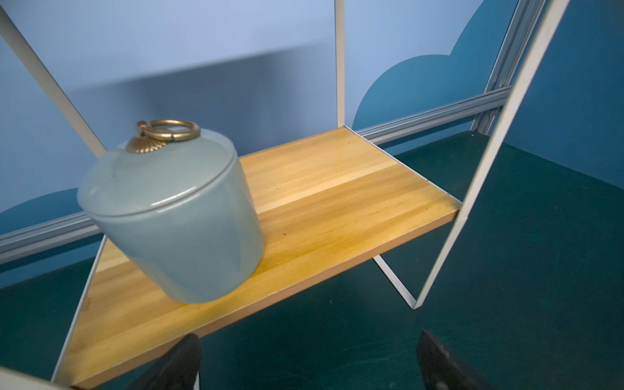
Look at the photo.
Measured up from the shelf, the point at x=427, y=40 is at four centimetres.
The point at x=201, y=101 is three centimetres above the shelf.
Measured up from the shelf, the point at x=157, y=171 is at eight centimetres.
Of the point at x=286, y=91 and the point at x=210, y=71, the point at x=286, y=91 is lower.
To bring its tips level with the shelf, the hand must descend three centimetres.
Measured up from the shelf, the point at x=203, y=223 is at six centimetres.
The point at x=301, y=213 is zero centimetres above the shelf.
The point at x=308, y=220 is zero centimetres above the shelf.
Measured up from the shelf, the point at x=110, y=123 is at three centimetres.
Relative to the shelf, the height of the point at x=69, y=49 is twelve centimetres.
